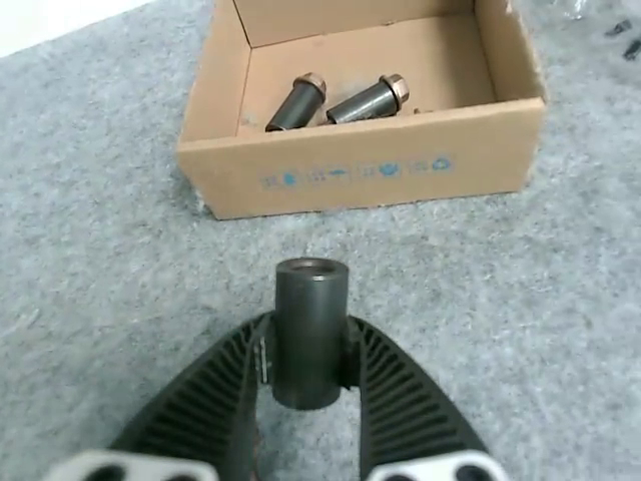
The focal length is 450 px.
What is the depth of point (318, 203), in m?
0.22
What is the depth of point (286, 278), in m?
0.11
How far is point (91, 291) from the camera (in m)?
0.22
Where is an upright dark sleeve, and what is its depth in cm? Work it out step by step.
Pixel: (307, 301)
Edges: (307, 409), (313, 257)
Apparent size = sqrt((313 - 307)**2 + (409 - 257)**2) = 152 px
Real size ~ 3.7 cm
Distance from the camera = focal length * real size / apparent size = 450 * 3.7 / 152 = 11.0 cm
